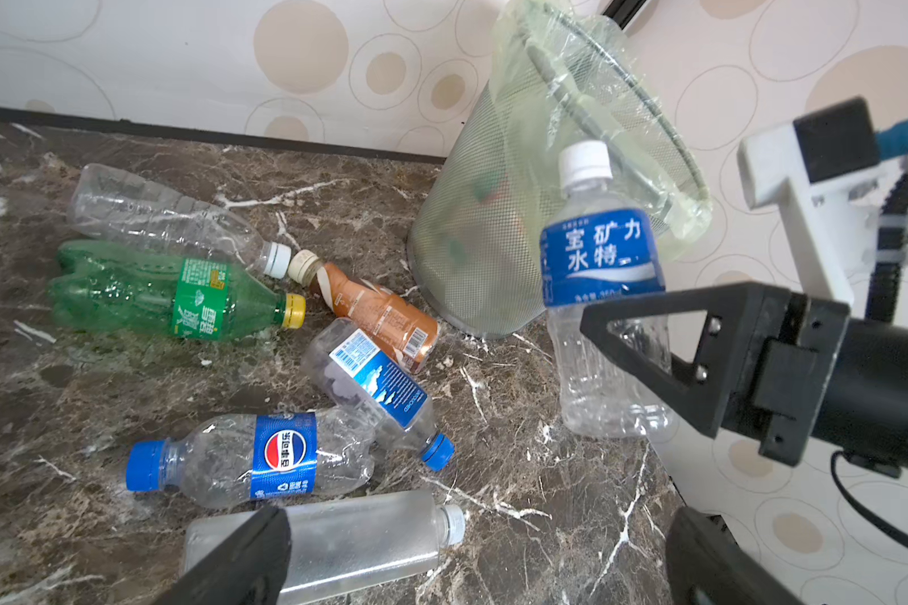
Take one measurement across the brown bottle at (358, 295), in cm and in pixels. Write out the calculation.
Physical size ≈ 16.4 cm
Opposite edges: (301, 250), (429, 351)
Size in pixels = √((429 - 301)² + (351 - 250)²) = 163 px
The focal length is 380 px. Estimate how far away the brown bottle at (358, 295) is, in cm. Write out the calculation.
Depth = focal length · physical size / size in pixels = 380 · 16.4 / 163 = 38.2 cm
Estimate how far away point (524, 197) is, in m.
0.345
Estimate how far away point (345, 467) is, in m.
0.296
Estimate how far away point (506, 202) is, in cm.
37.5
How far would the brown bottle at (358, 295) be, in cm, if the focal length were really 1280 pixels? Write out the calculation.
Depth = focal length · physical size / size in pixels = 1280 · 16.4 / 163 = 128.8 cm
